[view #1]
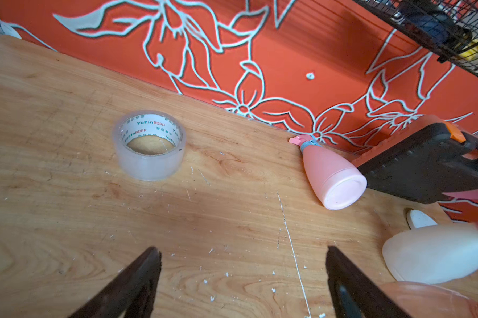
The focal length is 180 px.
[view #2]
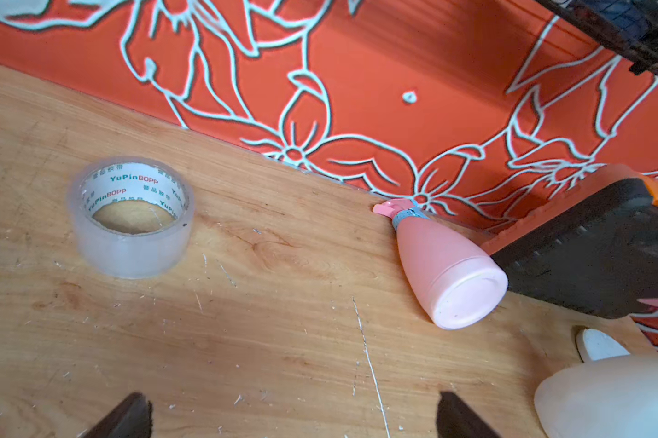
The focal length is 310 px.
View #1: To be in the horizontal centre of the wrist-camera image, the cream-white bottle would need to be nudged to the left.
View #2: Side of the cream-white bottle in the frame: right.
